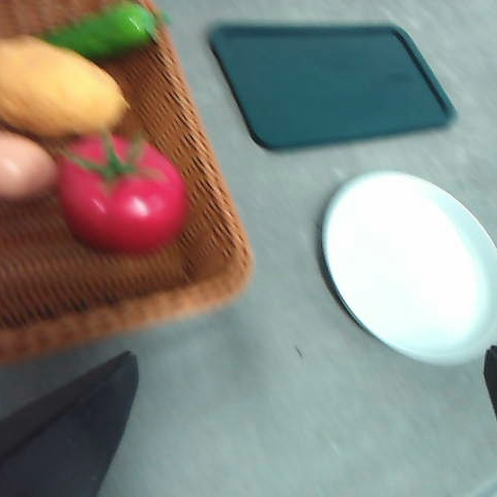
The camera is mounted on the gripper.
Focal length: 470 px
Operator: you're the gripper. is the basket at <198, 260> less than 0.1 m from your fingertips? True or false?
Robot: False.
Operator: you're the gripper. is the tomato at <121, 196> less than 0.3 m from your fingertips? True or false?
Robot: True.
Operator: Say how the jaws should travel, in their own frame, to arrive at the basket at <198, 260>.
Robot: Left 0.088 m, down 0.061 m, forward 0.225 m.
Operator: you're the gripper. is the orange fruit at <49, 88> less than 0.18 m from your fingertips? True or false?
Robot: False.
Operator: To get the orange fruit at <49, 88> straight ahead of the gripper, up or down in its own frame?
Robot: Up.
